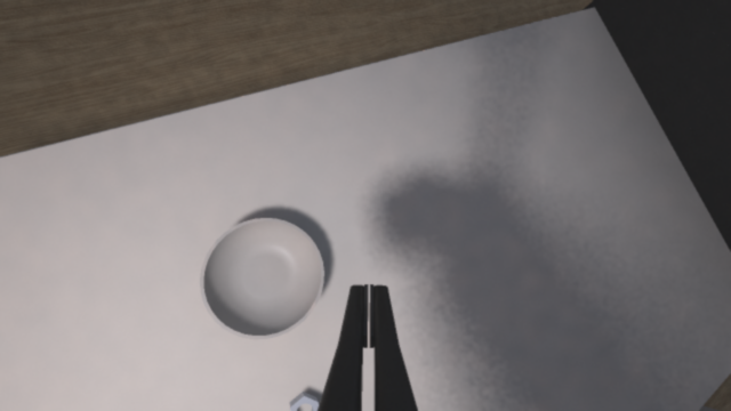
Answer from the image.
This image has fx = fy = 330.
**Estimate the camera's range to the spot at column 615, row 267. (in cm) Digits only.**
46.5

**What's the camera's distance to the bowl at column 262, row 279? (in cm) Digits only.**
32.4

**Estimate depth: the spot at column 557, row 386. (in cm) Digits only.**
39.8

**please estimate depth for the spot at column 224, row 383
(in cm) Digits only.**
29.9

**Which is closest to the camera between the spot at column 118, row 175 and the spot at column 690, row 91?**
spot at column 118, row 175

**How far is the spot at column 298, row 223 from me, looking through this camera? (in cm) Digits only.**
35.0

**Give me the range from the camera to the spot at column 153, row 312. (in cm) Digits only.**
29.5

